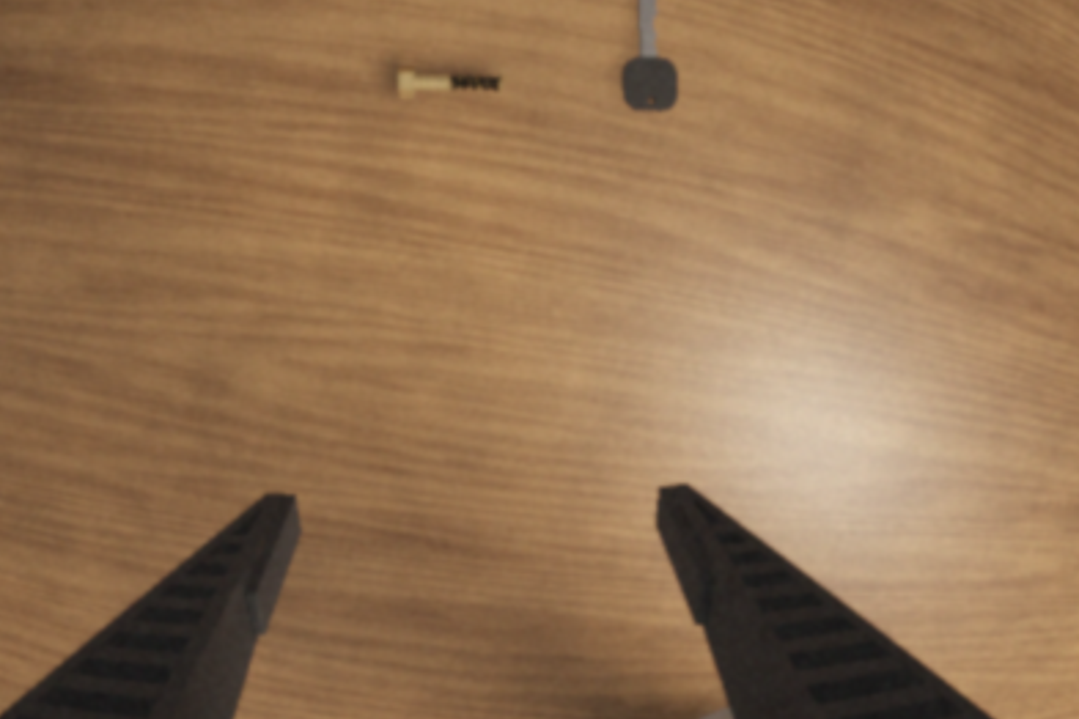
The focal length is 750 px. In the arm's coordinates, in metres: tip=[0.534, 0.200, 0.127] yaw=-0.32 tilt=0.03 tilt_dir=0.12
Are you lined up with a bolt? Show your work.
Bolt: pixel (443, 83)
Where the gripper would land: (459, 285)
Gap right in the picture ~ -0.004 m
Gap up in the picture ~ 0.091 m
Picture right, in the arm's axes = (cos(yaw), sin(yaw)) = (cos(-0.32), sin(-0.32)) = (0.949, -0.315)
Picture up, in the arm's axes = (-sin(yaw), cos(yaw)) = (0.315, 0.949)
Move = gap right * picture right + gap up * picture up = -0.004 * (0.949, -0.315) + 0.091 * (0.315, 0.949) = (0.025, 0.088) m
New position = tip + move = (0.534, 0.200) + (0.025, 0.088) = (0.559, 0.288) m
Length of the move = sqrt(0.025**2 + 0.088**2) = 0.091 m
Lined up (within 0.02 m)? 0.091 >= 0.02, so no
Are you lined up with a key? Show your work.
Key: pixel (649, 64)
Where the gripper would land: (459, 285)
Gap right in the picture ~ 0.087 m
Gap up in the picture ~ 0.100 m
Picture right, in the arm's axes = (cos(yaw), sin(yaw)) = (cos(-0.32), sin(-0.32)) = (0.949, -0.315)
Picture up, in the arm's axes = (-sin(yaw), cos(yaw)) = (0.315, 0.949)
Move = gap right * picture right + gap up * picture up = 0.087 * (0.949, -0.315) + 0.100 * (0.315, 0.949) = (0.114, 0.067) m
New position = tip + move = (0.534, 0.200) + (0.114, 0.067) = (0.648, 0.267) m
Length of the move = sqrt(0.114**2 + 0.067**2) = 0.132 m
Lined up (within 0.02 m)? 0.132 >= 0.02, so no
